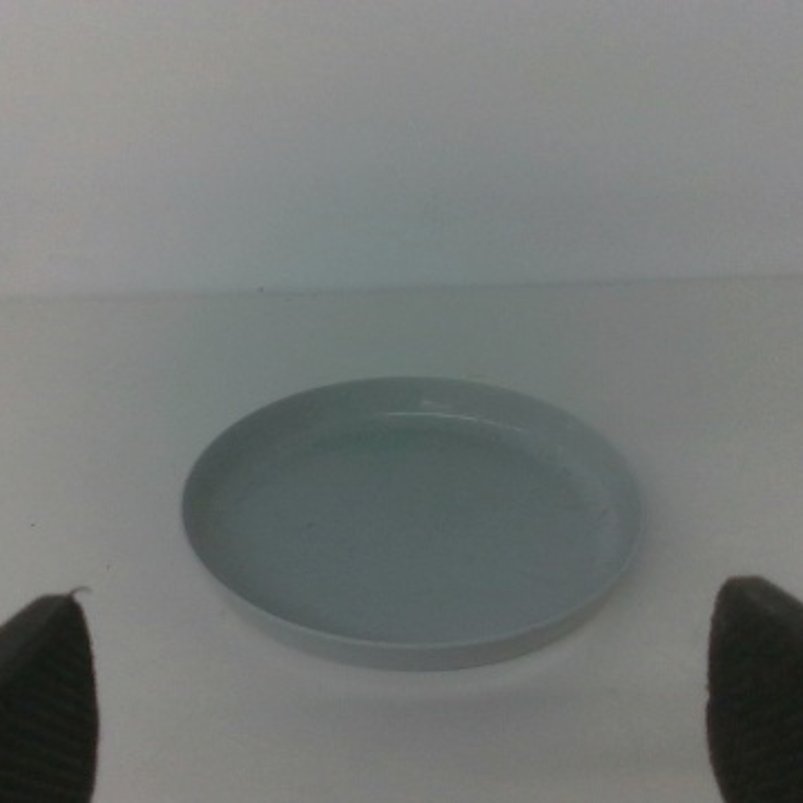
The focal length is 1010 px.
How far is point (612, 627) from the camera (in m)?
0.365
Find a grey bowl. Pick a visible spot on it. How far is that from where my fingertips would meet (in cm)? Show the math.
Where the fingertips would meet: at (403, 665), depth ≈ 11.9 cm
Grey bowl: at (411, 505), depth ≈ 42.8 cm
Ahead = object depth - fingertip depth = 42.8 - 11.9 = 30.9 cm
Right of the fingertips ≈ 1.4 cm
Down from the fingertips ≈ 1.3 cm
Straight-line distance = √(ahead² + right² + down²) = √(30.9² + 1.4² + 1.3²) = 31.0 cm
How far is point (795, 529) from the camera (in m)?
0.412
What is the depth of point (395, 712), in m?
0.331
